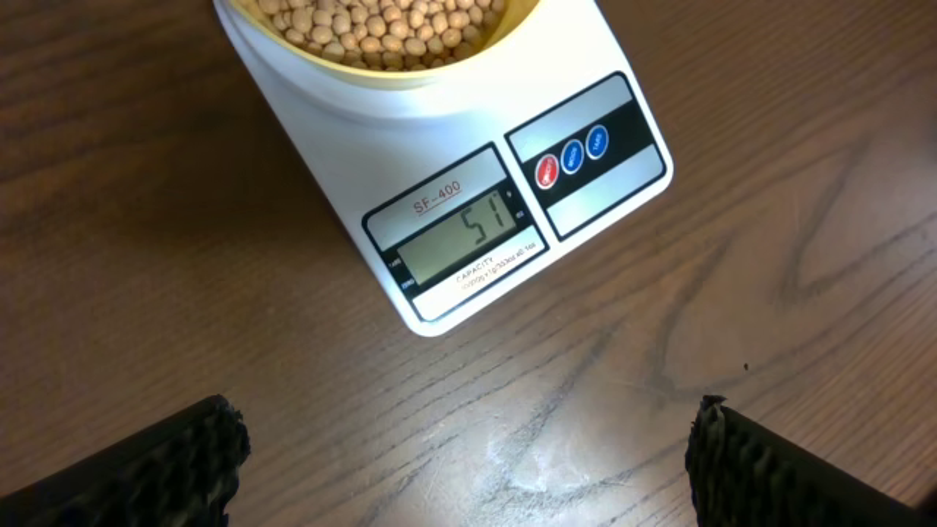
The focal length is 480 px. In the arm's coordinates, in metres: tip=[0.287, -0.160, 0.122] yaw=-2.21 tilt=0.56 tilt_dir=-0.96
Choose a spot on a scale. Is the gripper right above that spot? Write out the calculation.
Scale: at (479, 167)
Spot straight below the gripper: (415, 354)
Gap right in the image ≈ 0.024 m
Gap up in the image ≈ 0.084 m
Image right, in the arm's axes = (cos(yaw), sin(yaw)) = (cos(-2.21), sin(-2.21)) = (-0.597, -0.803)
Image up, in the arm's axes = (-sin(yaw), cos(yaw)) = (0.803, -0.597)
Move = gap right × image right + gap up × image up = 0.024 × (-0.597, -0.803) + 0.084 × (0.803, -0.597) = (0.053, -0.069) m
New position = tip + move = (0.287, -0.160) + (0.053, -0.069) = (0.340, -0.229) m
Distance to move = √(0.053² + (-0.069)²) = 0.087 m
Lined up (within 0.02 m)? 0.087 ≥ 0.02, so no
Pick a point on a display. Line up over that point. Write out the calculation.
Display: at (476, 226)
Spot straight below the gripper: (415, 354)
Gap right in the image ≈ 0.024 m
Gap up in the image ≈ 0.059 m
Image right, in the arm's axes = (cos(yaw), sin(yaw)) = (cos(-2.21), sin(-2.21)) = (-0.597, -0.803)
Image up, in the arm's axes = (-sin(yaw), cos(yaw)) = (0.803, -0.597)
Move = gap right × image right + gap up × image up = 0.024 × (-0.597, -0.803) + 0.059 × (0.803, -0.597) = (0.033, -0.054) m
New position = tip + move = (0.287, -0.160) + (0.033, -0.054) = (0.320, -0.214) m
Distance to move = √(0.033² + (-0.054)²) = 0.063 m
Already lined up (within 0.02 m)? 0.063 ≥ 0.02, so no
